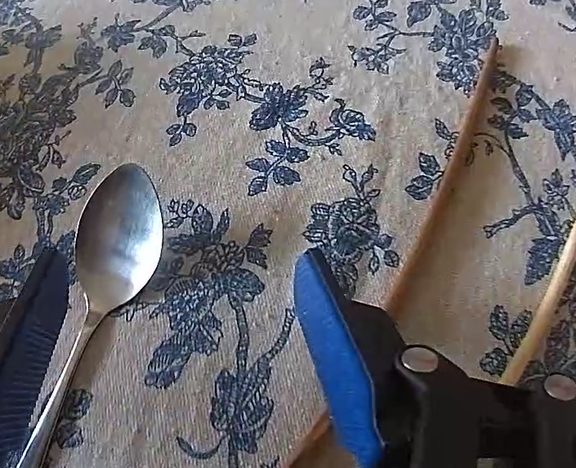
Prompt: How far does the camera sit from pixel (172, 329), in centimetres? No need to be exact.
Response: About 14 cm from the camera.

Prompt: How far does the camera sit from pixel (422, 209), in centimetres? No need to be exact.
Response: About 16 cm from the camera.

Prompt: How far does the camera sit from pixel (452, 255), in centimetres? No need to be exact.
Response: About 15 cm from the camera.

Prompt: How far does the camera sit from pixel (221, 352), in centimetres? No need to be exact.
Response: About 14 cm from the camera.

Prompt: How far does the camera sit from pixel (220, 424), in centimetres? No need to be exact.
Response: About 13 cm from the camera.

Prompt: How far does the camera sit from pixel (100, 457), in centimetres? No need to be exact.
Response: About 12 cm from the camera.

